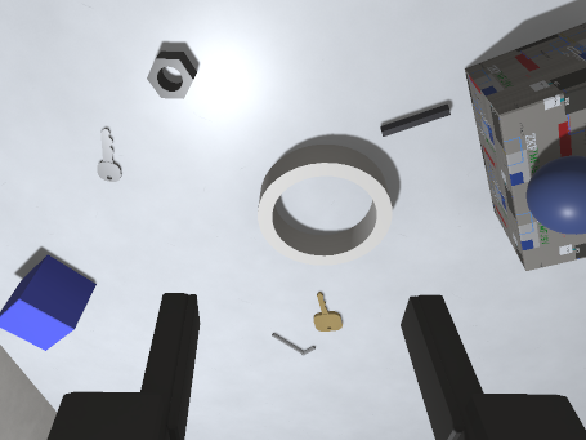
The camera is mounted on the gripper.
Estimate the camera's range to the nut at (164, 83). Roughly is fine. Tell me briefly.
Somewhere near 27 cm.
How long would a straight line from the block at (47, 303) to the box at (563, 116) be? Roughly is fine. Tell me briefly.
roughly 39 cm
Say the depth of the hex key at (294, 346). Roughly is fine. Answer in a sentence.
It's roughly 46 cm from the lens.
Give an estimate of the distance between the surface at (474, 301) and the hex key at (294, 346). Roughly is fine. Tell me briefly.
~18 cm
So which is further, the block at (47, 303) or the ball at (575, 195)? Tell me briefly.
Looks like the block.
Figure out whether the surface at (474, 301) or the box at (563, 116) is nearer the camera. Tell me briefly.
Closer: the box at (563, 116)
